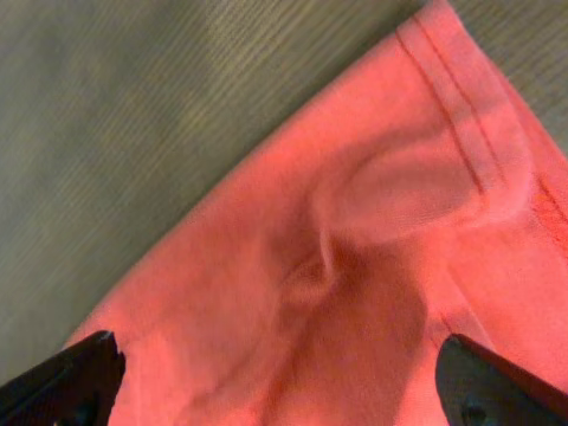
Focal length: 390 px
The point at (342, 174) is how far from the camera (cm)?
12.4 centimetres.
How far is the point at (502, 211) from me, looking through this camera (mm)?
108 millimetres.
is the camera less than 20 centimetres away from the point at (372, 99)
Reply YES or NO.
YES
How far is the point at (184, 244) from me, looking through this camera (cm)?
I'd say 14.5 centimetres.
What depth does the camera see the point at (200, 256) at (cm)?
It's roughly 14.3 centimetres from the lens.
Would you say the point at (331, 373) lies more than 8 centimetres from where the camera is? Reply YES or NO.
YES
